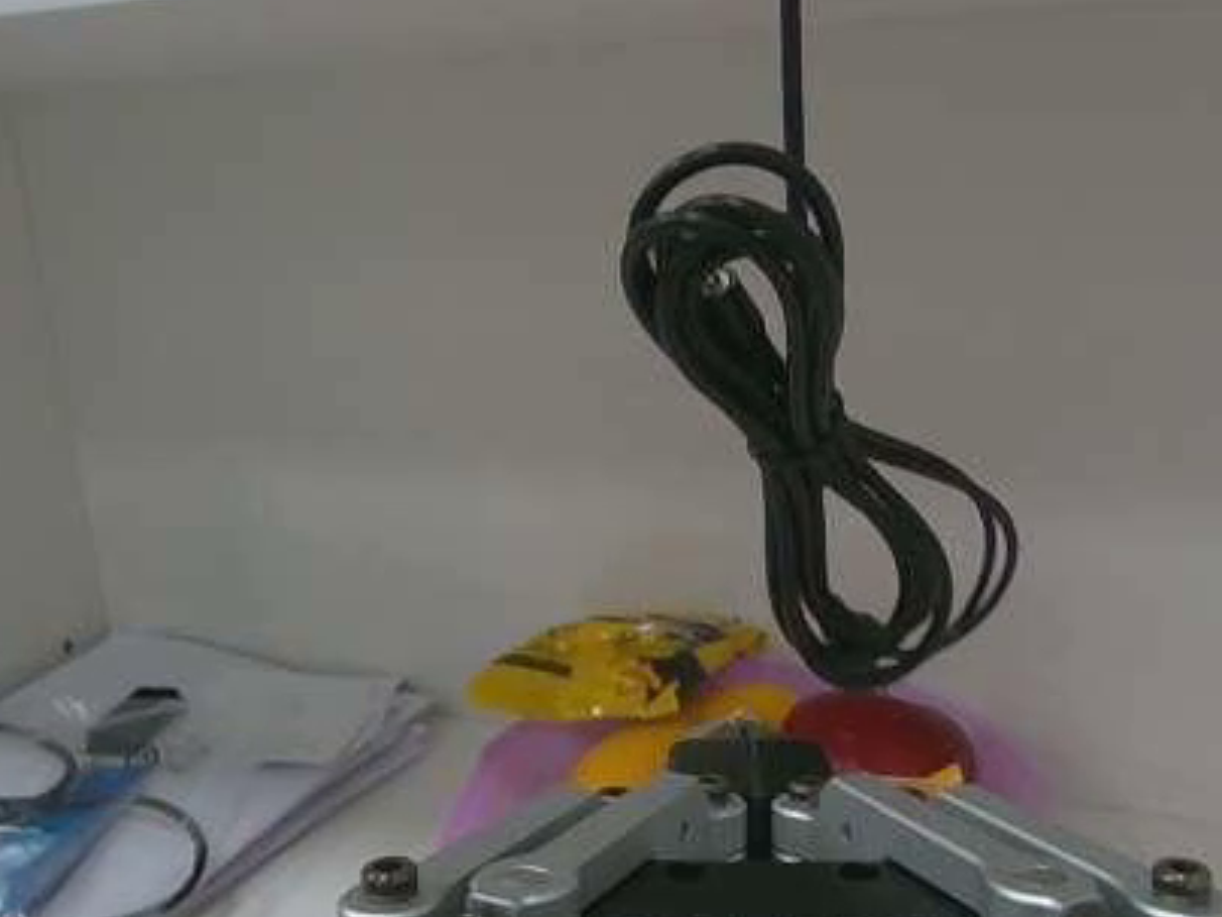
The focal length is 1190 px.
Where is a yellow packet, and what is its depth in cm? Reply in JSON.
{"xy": [609, 667], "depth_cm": 47.8}
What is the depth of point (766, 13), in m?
0.39
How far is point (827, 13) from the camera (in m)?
0.40
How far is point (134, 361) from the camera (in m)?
0.64
